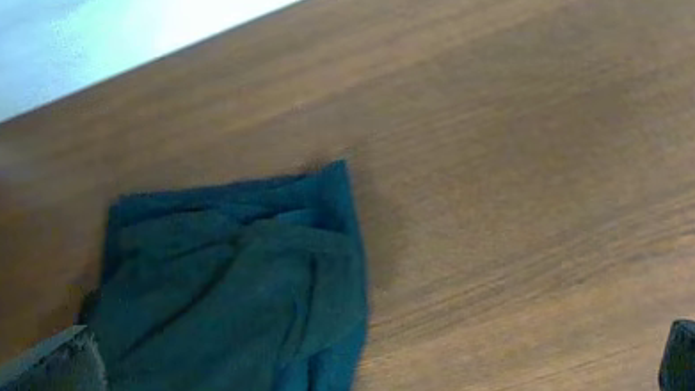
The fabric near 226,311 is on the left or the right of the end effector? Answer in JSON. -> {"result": "left"}
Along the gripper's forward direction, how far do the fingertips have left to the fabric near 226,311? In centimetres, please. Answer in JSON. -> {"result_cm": 29.3}
